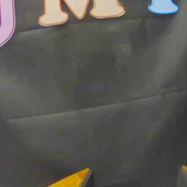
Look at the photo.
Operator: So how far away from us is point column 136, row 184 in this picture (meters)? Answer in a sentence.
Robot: Seen from the camera, point column 136, row 184 lies at a depth of 0.814 m.
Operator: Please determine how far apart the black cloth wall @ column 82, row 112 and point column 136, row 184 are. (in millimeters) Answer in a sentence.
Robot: As the crow flies, the black cloth wall @ column 82, row 112 to point column 136, row 184 is 453 mm.
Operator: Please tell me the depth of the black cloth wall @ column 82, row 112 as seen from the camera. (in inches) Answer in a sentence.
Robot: From where the picture was taken, the black cloth wall @ column 82, row 112 is about 30.9 in away.
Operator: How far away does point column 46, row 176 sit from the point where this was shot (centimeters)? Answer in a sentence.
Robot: The distance between the lens and point column 46, row 176 is 79.4 cm.
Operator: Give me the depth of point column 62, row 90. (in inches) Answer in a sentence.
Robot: Point column 62, row 90 is at a depth of 30.6 in.
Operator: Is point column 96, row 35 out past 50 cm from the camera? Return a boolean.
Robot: True
